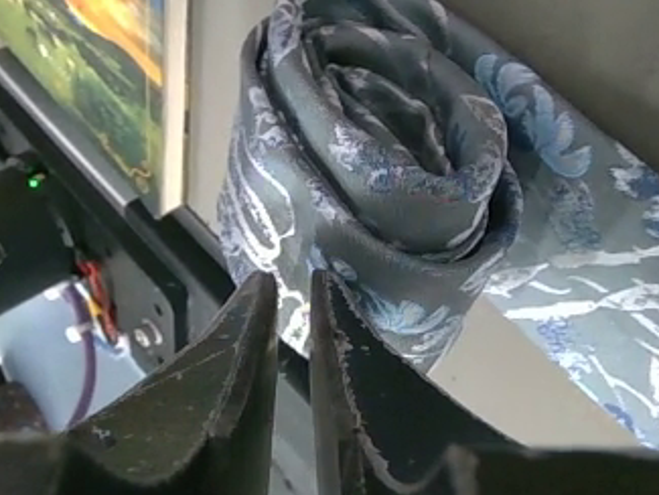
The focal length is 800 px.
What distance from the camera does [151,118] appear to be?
0.258 m

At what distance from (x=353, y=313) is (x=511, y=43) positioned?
0.208 ft

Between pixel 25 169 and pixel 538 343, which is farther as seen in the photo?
pixel 25 169

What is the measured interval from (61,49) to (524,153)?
0.203 metres

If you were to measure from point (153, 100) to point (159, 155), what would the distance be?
0.023m

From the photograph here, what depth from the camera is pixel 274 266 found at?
153 mm

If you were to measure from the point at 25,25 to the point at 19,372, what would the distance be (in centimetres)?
52.0

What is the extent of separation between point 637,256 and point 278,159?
2.53 inches

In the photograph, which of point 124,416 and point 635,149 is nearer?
point 124,416

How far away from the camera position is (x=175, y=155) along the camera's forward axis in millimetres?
270

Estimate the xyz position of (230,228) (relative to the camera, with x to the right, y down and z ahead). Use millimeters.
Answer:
(-21, -4, 164)

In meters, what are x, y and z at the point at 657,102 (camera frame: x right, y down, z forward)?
(0.055, -0.024, 0.131)

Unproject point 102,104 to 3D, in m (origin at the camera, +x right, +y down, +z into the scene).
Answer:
(-0.082, -0.052, 0.283)

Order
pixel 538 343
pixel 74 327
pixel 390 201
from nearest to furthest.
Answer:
1. pixel 390 201
2. pixel 538 343
3. pixel 74 327

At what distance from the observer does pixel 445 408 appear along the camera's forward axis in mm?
87

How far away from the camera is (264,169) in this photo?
0.144m

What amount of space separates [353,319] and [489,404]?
108 mm

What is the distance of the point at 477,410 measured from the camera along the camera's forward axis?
218mm

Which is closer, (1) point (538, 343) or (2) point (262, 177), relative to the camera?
(2) point (262, 177)

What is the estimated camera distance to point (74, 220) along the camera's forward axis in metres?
0.371

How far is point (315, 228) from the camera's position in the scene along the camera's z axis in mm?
139

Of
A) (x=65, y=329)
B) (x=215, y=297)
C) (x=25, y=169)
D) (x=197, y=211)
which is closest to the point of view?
(x=197, y=211)

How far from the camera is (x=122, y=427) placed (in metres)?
0.079
